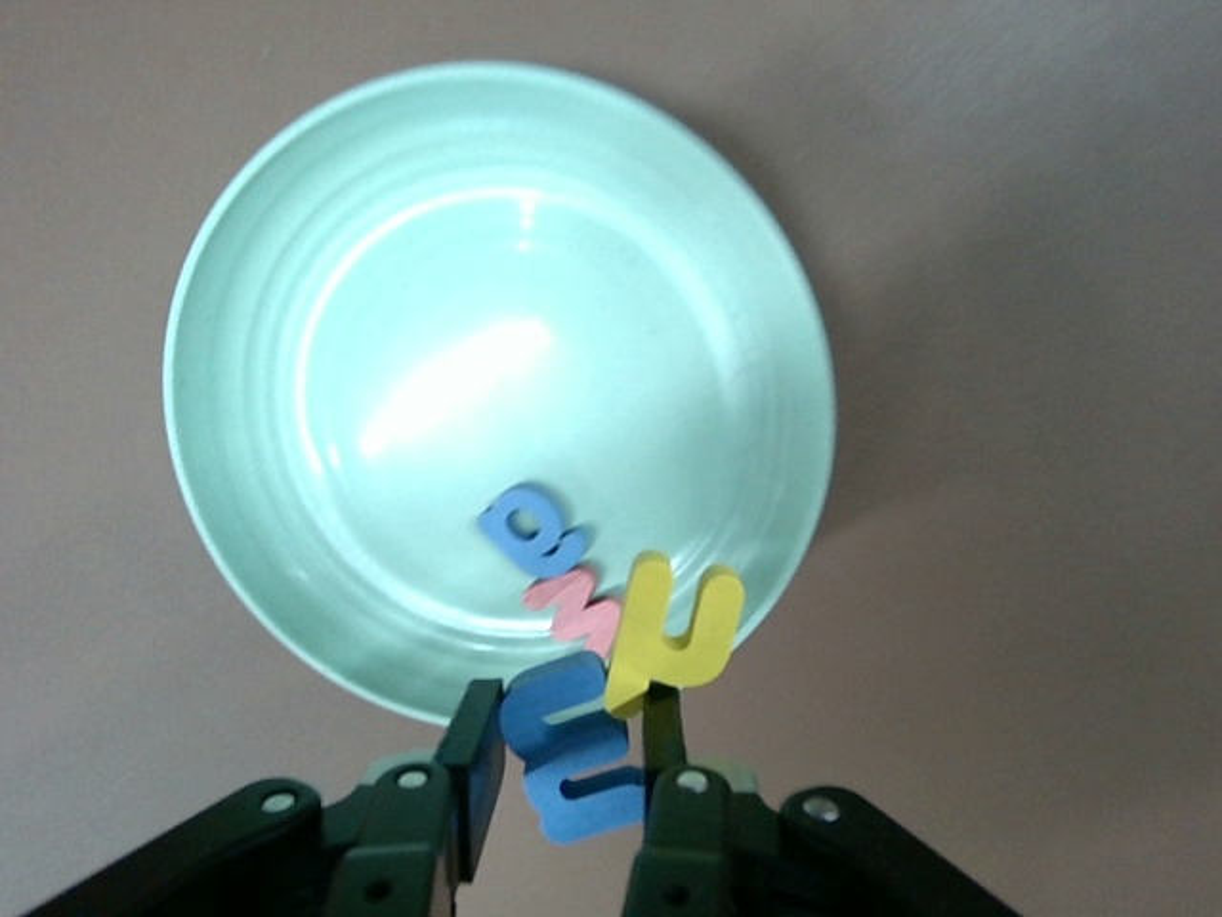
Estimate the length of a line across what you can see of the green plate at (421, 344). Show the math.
True span ~ 19.5 cm
Opposite edges: (175, 464), (809, 294)
Apparent span = sqrt((809 - 175)**2 + (464 - 294)**2) = 656 px
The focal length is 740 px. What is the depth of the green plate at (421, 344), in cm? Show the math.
Distance from the camera = focal length * true span / apparent span = 740 * 19.5 / 656 = 22.0 cm
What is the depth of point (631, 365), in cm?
23.0
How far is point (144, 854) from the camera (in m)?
0.10
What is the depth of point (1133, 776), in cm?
26.0
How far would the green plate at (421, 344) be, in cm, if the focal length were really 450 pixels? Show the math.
Distance from the camera = focal length * true span / apparent span = 450 * 19.5 / 656 = 13.4 cm
